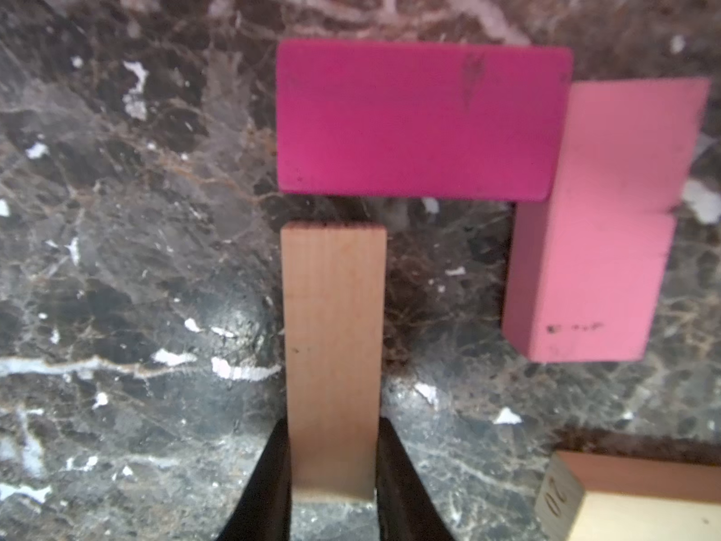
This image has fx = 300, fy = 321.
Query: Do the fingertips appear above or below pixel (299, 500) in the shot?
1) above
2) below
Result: 1
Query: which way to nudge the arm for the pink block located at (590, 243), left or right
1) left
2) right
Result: 2
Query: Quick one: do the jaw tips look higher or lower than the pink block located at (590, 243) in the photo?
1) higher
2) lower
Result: 2
